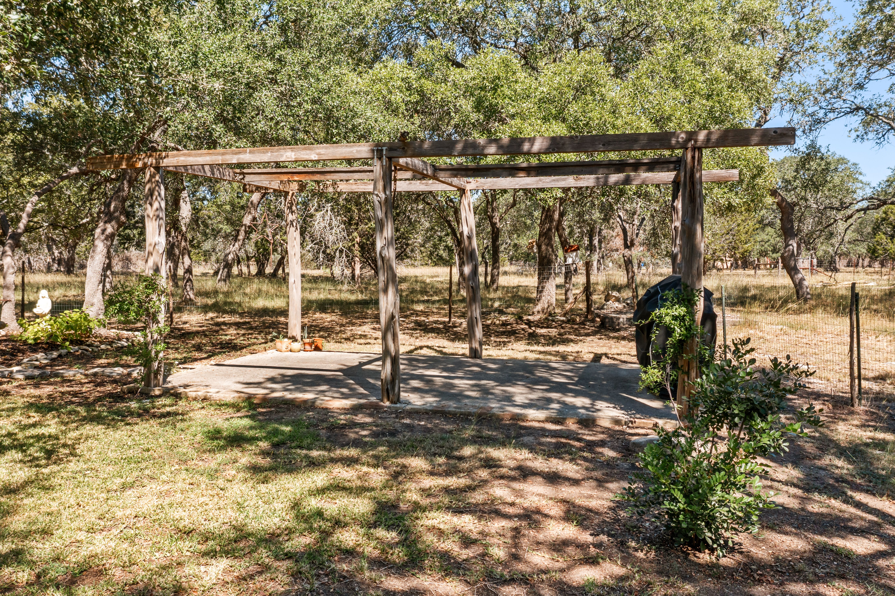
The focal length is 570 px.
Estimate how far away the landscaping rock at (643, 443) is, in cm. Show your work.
Edges: (628, 446), (659, 439)
True span ≈ 29.4 cm
Span in pixels = √((659 - 628)² + (446 - 439)²) = 32 px
Depth = focal length × true span / span in pixels = 570 × 29.4 / 32 = 523.7 cm
